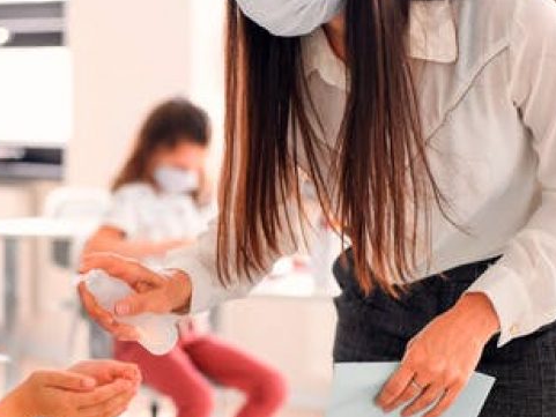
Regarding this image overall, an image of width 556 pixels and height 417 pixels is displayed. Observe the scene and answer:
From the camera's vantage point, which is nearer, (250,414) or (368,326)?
(368,326)

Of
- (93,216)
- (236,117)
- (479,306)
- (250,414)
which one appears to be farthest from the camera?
(93,216)

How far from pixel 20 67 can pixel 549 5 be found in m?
4.80

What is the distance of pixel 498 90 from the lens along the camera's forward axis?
1533 millimetres

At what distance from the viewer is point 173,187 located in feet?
13.4

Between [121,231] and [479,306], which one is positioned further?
[121,231]

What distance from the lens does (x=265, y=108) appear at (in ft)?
5.49

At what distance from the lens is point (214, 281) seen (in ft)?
5.76

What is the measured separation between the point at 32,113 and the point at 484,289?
16.0 ft

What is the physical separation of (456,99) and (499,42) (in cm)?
7

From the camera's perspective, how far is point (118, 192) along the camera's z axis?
4054 mm

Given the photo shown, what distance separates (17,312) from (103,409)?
3248 millimetres

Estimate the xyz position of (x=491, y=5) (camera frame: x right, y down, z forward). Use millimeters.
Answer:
(203, -194, 1526)

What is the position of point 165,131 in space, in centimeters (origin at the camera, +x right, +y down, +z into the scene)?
(-29, -20, 408)

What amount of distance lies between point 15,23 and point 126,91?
38.6 inches

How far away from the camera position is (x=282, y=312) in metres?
5.14

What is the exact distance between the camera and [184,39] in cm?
515

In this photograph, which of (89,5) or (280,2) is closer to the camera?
(280,2)

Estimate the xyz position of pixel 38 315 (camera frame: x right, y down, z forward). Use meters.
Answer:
(-0.90, 0.40, 5.90)

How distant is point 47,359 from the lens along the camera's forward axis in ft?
19.1

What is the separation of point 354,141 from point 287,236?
0.70ft

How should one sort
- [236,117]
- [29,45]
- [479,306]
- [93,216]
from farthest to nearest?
[29,45], [93,216], [236,117], [479,306]

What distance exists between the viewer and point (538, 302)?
147 centimetres
